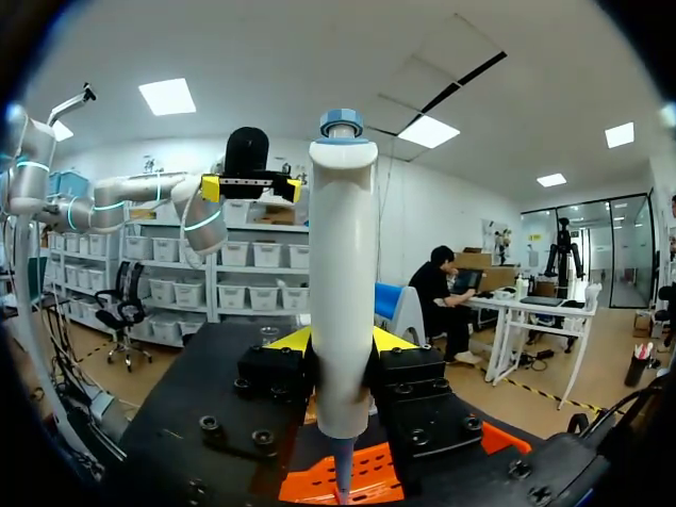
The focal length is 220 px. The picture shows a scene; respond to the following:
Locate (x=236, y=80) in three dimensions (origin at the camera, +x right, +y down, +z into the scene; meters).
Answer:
(-0.960, -1.598, 1.471)

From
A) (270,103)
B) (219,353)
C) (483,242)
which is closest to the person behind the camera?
(219,353)

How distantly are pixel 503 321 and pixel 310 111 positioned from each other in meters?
2.761

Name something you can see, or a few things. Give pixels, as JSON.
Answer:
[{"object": "pipette", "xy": [341, 297]}, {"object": "bin", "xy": [308, 485]}]

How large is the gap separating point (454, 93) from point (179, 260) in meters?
3.169

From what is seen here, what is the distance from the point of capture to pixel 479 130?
2052 millimetres

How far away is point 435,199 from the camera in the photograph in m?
3.415

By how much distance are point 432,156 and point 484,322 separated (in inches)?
104.47

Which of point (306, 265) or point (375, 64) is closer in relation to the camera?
point (375, 64)

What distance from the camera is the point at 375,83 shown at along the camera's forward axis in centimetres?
159.7

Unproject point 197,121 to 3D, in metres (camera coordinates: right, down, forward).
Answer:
(-1.744, -1.593, 2.009)

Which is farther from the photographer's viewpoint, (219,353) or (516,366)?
(516,366)

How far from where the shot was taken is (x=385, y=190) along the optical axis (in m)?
3.113

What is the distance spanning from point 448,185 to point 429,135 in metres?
1.442

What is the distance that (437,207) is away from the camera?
341.8 cm

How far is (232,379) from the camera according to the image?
0.469 m

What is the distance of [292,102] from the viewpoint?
1.932m

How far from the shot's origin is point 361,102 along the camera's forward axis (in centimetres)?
191.7
